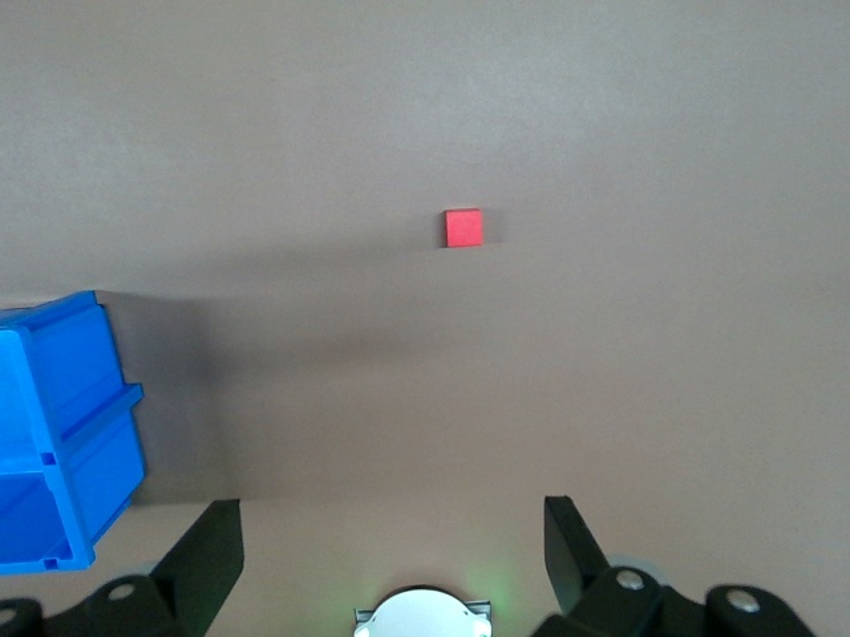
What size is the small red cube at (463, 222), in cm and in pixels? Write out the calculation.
Real size ≈ 3.8 cm
Edges: (463, 209), (465, 246)
Size in pixels = √((465 − 463)² + (246 − 209)²) = 37 px
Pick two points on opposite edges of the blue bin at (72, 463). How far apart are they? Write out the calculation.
Real size ≈ 27.1 cm
Edges: (72, 296), (72, 569)
Size in pixels = 569 − 296 = 273 px
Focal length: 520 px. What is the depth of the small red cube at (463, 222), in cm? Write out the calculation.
Depth = focal length × real size ÷ size in pixels = 520 × 3.8 ÷ 37 = 53.4 cm
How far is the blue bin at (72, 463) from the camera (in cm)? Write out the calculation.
Depth = focal length × real size ÷ size in pixels = 520 × 27.1 ÷ 273 = 51.6 cm
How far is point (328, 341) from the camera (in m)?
0.590
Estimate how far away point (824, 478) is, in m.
0.645
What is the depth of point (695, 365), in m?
0.600
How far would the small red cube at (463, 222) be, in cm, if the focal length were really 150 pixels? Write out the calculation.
Depth = focal length × real size ÷ size in pixels = 150 × 3.8 ÷ 37 = 15.4 cm
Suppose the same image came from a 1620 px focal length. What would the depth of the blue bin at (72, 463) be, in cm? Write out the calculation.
Depth = focal length × real size ÷ size in pixels = 1620 × 27.1 ÷ 273 = 160.8 cm
